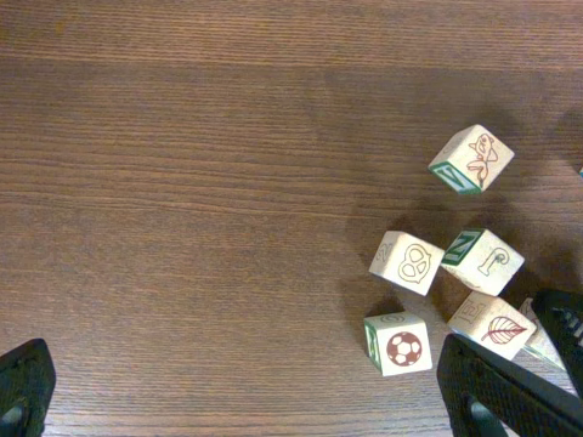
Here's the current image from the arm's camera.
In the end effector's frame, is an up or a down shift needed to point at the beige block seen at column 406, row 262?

down

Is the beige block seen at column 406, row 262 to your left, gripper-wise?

no

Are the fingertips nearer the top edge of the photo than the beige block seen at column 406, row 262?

no

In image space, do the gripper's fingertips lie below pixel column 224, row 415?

no

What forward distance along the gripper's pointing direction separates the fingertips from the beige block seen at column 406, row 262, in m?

about 0.133 metres

